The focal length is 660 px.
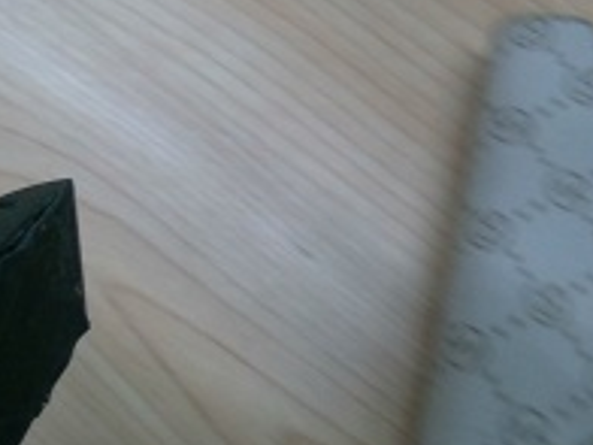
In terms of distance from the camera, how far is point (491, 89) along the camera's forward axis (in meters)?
0.148

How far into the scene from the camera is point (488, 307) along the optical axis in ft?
0.427

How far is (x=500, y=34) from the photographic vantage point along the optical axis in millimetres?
151

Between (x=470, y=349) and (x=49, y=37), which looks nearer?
(x=470, y=349)

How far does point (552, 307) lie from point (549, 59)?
0.182 ft

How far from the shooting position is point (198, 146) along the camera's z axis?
0.505 feet

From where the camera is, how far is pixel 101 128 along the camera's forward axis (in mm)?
152

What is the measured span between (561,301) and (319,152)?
0.062 m

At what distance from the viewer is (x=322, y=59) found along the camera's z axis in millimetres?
162

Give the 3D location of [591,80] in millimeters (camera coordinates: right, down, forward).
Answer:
(65, -32, 143)

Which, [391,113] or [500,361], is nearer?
[500,361]

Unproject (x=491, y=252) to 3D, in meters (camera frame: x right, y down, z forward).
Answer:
(0.039, 0.006, 0.134)

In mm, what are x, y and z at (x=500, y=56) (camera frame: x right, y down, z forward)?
(47, -38, 149)

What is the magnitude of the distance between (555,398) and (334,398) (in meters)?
0.045

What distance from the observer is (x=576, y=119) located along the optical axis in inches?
5.51

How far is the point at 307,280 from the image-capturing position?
0.149 metres

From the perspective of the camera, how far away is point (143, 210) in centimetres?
14.9

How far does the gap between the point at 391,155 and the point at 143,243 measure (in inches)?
2.43

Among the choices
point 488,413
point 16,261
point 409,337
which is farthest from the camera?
point 409,337

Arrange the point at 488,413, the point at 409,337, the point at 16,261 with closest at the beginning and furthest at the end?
the point at 16,261 → the point at 488,413 → the point at 409,337

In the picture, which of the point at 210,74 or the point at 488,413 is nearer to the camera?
the point at 488,413

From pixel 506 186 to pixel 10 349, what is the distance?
0.331ft

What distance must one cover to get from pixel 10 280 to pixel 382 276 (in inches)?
3.67
